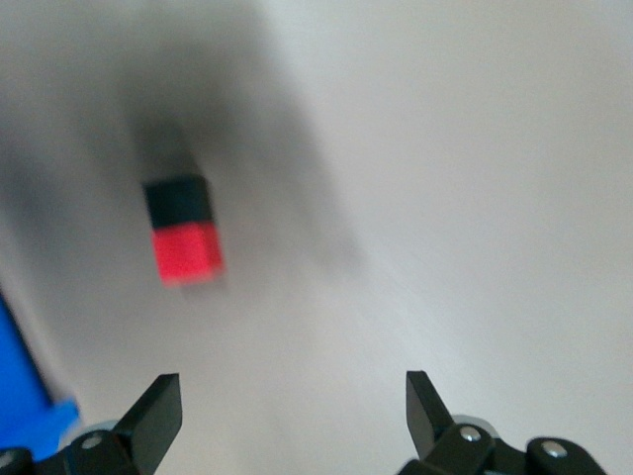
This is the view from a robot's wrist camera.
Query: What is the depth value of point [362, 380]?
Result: about 298 millimetres
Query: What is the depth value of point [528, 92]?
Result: about 280 millimetres
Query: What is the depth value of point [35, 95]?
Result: about 291 millimetres
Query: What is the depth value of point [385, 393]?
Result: about 298 millimetres
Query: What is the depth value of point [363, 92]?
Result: about 283 millimetres
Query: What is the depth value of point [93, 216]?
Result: about 295 millimetres
